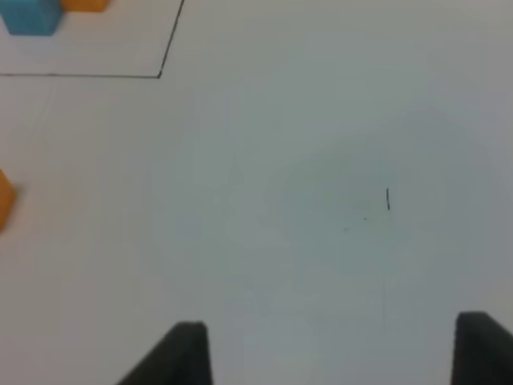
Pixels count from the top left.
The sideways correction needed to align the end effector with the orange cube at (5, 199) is 21.4 centimeters left.
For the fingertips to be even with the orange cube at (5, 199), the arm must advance 30.4 centimeters.
